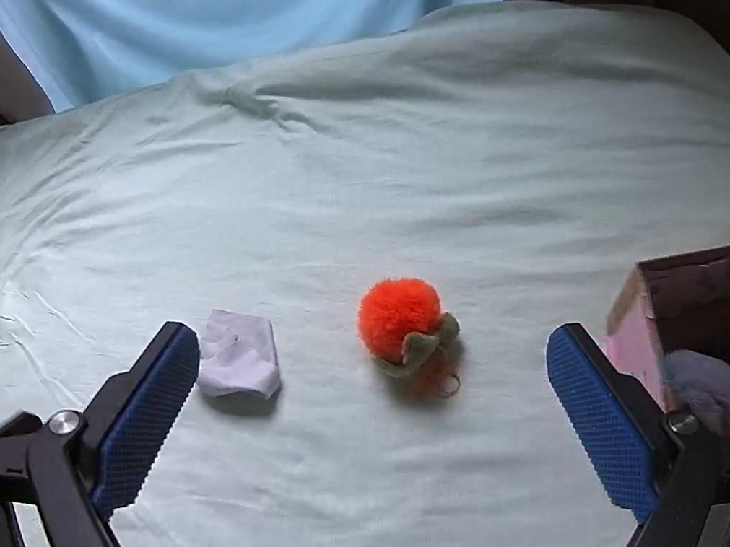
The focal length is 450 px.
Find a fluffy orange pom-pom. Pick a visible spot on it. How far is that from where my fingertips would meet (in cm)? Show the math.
Where the fingertips would meet: at (372, 330), depth ≈ 12.9 cm
Fluffy orange pom-pom: at (398, 307), depth ≈ 34.1 cm
Ahead = object depth - fingertip depth = 34.1 - 12.9 = 21.2 cm
Right of the fingertips ≈ 2.2 cm
Down from the fingertips ≈ 4.1 cm
Total distance = sqrt(ahead^2 + right^2 + down^2) = sqrt(21.2^2 + 2.2^2 + 4.1^2) = 21.7 cm
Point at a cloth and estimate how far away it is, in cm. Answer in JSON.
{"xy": [237, 349], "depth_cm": 39.3}
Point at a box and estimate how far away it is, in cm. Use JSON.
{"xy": [687, 300], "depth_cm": 30.6}
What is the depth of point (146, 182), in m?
0.578
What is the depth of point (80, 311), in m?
0.457
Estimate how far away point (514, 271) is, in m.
0.402
